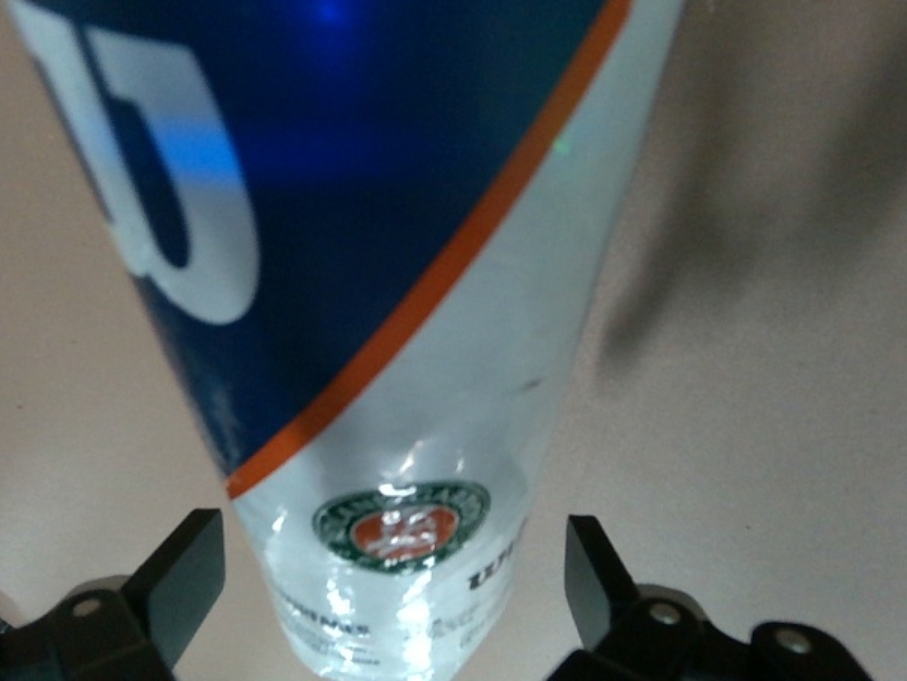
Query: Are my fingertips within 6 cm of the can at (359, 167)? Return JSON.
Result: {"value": false}
